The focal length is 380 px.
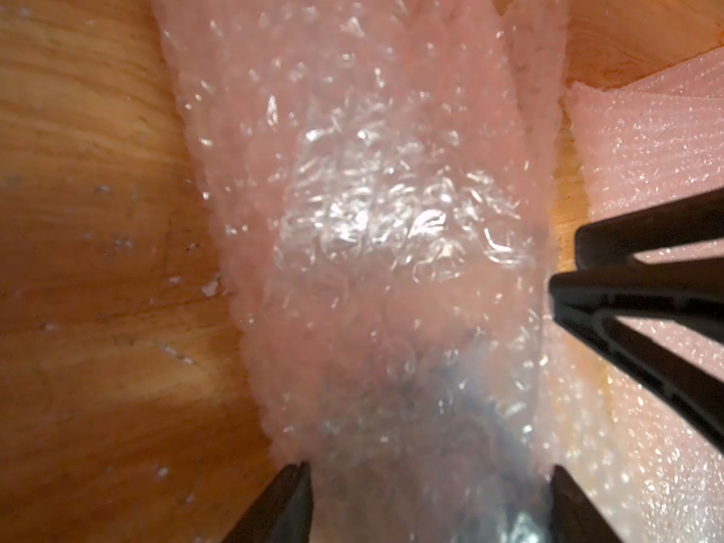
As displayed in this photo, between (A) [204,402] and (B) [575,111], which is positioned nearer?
(A) [204,402]

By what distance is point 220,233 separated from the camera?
0.347 ft

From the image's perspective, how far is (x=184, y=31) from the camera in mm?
103

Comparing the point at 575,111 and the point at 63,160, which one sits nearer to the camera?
the point at 63,160

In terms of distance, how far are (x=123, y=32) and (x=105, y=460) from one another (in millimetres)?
92

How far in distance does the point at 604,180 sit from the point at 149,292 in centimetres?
20.6

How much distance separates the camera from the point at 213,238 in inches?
4.14

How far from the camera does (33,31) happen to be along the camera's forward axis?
0.306ft

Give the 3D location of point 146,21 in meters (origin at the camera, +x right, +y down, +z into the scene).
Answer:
(-0.050, -0.057, 0.101)

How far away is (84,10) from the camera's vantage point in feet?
0.319

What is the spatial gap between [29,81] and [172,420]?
7.5cm

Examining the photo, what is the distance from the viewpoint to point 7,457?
0.290 feet

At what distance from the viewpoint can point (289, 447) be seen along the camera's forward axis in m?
0.109

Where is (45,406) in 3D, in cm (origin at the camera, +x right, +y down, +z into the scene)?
(-6.4, 2.6, 9.1)

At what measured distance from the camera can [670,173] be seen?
21.9cm

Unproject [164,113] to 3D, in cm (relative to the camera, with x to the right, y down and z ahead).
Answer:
(-4.7, -3.6, 10.2)

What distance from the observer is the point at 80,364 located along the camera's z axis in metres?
0.094

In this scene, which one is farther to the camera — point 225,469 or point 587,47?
point 587,47

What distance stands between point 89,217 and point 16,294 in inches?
0.75

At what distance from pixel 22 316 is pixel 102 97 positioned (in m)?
0.047

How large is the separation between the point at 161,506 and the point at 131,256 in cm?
5.5
